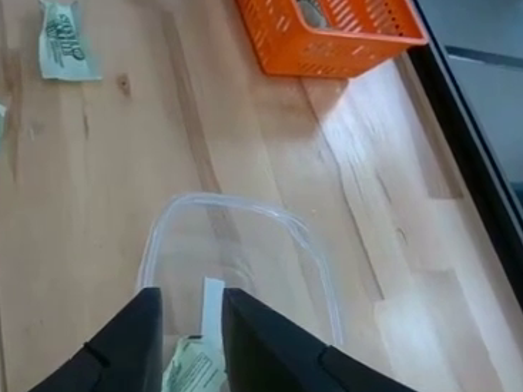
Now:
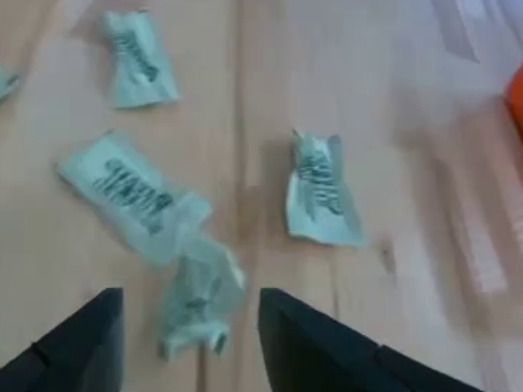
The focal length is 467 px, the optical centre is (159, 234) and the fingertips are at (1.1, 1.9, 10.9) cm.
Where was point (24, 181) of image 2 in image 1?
out of view
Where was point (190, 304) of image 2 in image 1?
out of view
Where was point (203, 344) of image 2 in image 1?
out of view
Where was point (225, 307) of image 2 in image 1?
out of view
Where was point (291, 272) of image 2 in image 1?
[50, 107]
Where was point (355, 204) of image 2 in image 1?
[95, 50]
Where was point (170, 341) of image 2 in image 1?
out of view
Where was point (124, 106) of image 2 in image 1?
out of view
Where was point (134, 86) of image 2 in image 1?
out of view
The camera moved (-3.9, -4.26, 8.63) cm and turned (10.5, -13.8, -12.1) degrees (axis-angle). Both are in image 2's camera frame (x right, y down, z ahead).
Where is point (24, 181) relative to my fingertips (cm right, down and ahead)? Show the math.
In image 1: out of view, so can't triangulate
Estimated depth: about 18.1 cm
Right of the camera = (x - centre x) * depth / focal length = (24 - 159) * 18.1 / 467 = -5.2 cm
Down from the camera = (y - centre y) * depth / focal length = (181 - 234) * 18.1 / 467 = -2.1 cm
Offset = (right, down, depth) - fingertips = (-5.2, -2.1, 18.1) - (1.1, 1.9, 10.9) = (-6.3, -4.0, 7.2) cm
Between the fingers? no
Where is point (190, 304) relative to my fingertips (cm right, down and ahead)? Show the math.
In image 1: out of view, so can't triangulate
Estimated depth: about 16.0 cm
Right of the camera = (x - centre x) * depth / focal length = (190 - 159) * 16.0 / 467 = 1.1 cm
Down from the camera = (y - centre y) * depth / focal length = (304 - 234) * 16.0 / 467 = 2.4 cm
Offset = (right, down, depth) - fingertips = (1.1, 2.4, 16.0) - (1.1, 1.9, 10.9) = (0.0, 0.5, 5.1) cm
Between the fingers? no
